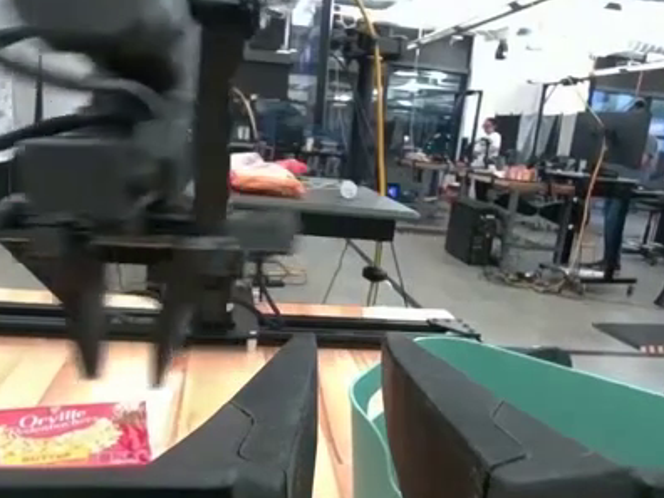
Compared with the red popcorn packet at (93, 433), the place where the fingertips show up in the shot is higher.
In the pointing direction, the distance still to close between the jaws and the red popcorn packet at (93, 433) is 0.29 m.
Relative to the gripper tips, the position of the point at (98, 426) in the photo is lower.
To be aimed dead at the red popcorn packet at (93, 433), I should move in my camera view down.
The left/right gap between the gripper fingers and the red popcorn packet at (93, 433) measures 0.19 m to the left.
